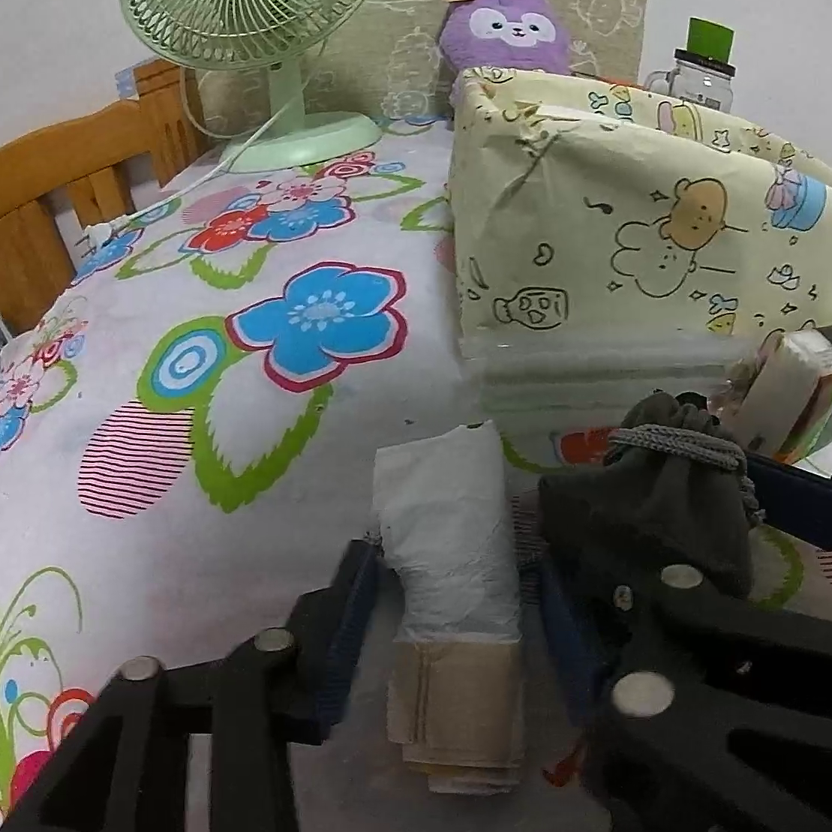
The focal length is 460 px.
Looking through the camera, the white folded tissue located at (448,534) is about 11.2 cm away.
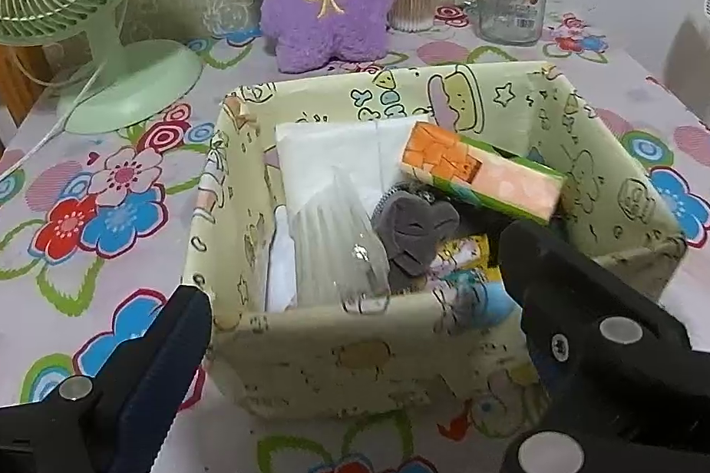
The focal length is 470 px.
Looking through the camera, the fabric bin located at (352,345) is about 14.7 cm away.
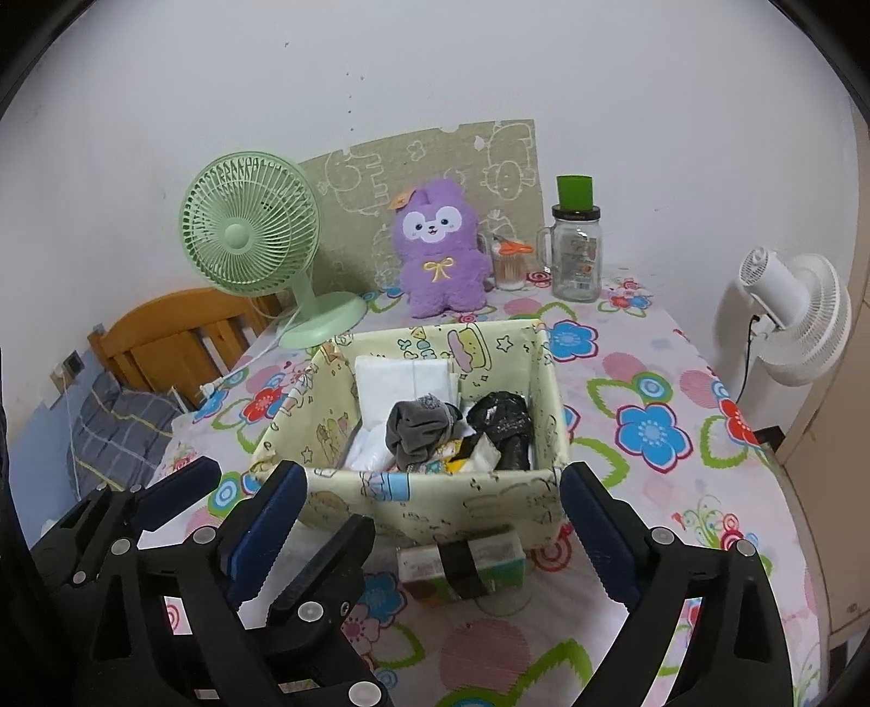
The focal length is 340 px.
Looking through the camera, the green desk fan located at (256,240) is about 36.9 cm away.
